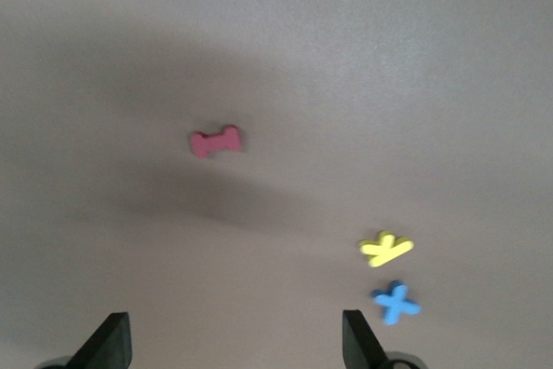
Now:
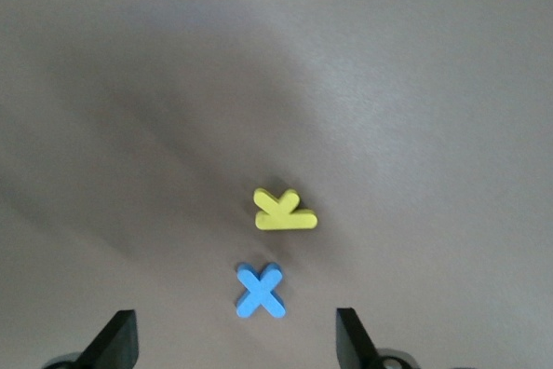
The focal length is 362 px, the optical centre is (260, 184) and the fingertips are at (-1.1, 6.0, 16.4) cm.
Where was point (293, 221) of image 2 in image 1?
[396, 251]
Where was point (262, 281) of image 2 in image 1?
[395, 296]
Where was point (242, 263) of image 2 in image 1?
[374, 291]
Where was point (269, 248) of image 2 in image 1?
[387, 272]
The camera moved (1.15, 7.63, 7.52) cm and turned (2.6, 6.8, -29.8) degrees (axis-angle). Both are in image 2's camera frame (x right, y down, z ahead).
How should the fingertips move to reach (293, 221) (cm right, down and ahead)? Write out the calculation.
Same point in image 1: (396, 251)
Lens distortion: small
With the camera's turn undone = (396, 251) rotated by (-2.6, -6.8, 29.8) degrees = (298, 312)
Parallax in y = 312 - 221 = 91 px
Pixels from centre = 312 - 184 = 128 px
Depth = (focal length × move down - pixels from centre × move ahead) / parallax = (362 × 7.63 - 128 × 7.52) / 91 = (2762.06 - 962.56) / 91 = 1799.5 / 91 = 19.8 cm
Right of the camera = (x - centre x) × depth / focal length = (293 - 260) × 19.8 / 362 = 1.8 cm
Down from the camera = (y - centre y) × depth / focal length = (221 - 184) × 19.8 / 362 = 2.0 cm
Offset = (right, down, depth) - fingertips = (1.8, 2.0, 19.8) - (-1.1, 6.0, 16.4) = (2.9, -4.0, 3.4) cm
Would closing now pinch that exact spot? no
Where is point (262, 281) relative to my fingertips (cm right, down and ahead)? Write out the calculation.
Same point in image 1: (395, 296)
Lens distortion: small
With the camera's turn undone = (395, 296) rotated by (-2.6, -6.8, 29.8) degrees = (276, 352)
Parallax in y = 352 - 281 = 71 px
Pixels from centre = 352 - 184 = 168 px
Depth = (focal length × move down - pixels from centre × move ahead) / parallax = (362 × 7.63 - 168 × 7.52) / 71 = (2762.06 - 1263.36) / 71 = 1498.7 / 71 = 21.1 cm
Right of the camera = (x - centre x) × depth / focal length = (262 - 260) × 21.1 / 362 = 0.1 cm
Down from the camera = (y - centre y) × depth / focal length = (281 - 184) × 21.1 / 362 = 5.7 cm
Offset = (right, down, depth) - fingertips = (0.1, 5.7, 21.1) - (-1.1, 6.0, 16.4) = (1.2, -0.3, 4.7) cm
Would closing now pinch that exact spot? no
